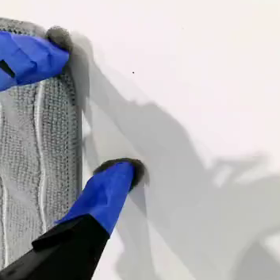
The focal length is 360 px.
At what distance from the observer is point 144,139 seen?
0.412 feet

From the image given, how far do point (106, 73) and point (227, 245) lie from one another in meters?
0.073

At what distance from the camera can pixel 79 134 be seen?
13.7 cm

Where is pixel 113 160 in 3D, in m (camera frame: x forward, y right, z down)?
(0.134, -0.010, 0.008)

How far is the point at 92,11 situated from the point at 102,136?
1.73 inches

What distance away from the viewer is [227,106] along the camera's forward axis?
0.357 feet

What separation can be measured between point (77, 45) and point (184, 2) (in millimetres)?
41

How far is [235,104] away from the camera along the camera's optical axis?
10.7 cm

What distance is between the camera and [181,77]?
0.112 m

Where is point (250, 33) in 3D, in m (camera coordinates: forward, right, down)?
(0.099, 0.031, -0.030)

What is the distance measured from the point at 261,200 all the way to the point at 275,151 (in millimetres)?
17

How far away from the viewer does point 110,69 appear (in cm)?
12.3

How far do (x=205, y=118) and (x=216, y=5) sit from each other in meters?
0.034

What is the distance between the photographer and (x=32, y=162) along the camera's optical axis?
5.92 inches

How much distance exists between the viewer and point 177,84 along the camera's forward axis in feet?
0.372

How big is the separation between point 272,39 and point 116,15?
0.049 metres

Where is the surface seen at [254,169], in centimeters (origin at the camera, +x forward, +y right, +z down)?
(11.1, 3.6, 0.9)

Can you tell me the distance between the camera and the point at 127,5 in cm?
11.2
